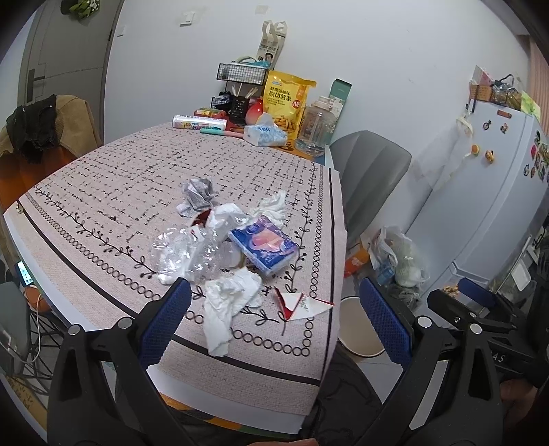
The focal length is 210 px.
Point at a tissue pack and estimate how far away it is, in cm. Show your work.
Position in the image: (261, 242)
Endpoints: (247, 225), (285, 265)
Apparent size = sqrt((285 - 247)**2 + (265 - 225)**2) = 55 px
Real size ~ 6.6 cm
Distance = focal length * real size / apparent size = 210 * 6.6 / 55 = 25.2 cm
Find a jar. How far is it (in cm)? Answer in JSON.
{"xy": [319, 121], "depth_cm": 69.1}
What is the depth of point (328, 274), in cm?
29.7
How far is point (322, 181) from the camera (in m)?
0.57
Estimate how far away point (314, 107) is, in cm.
67.6
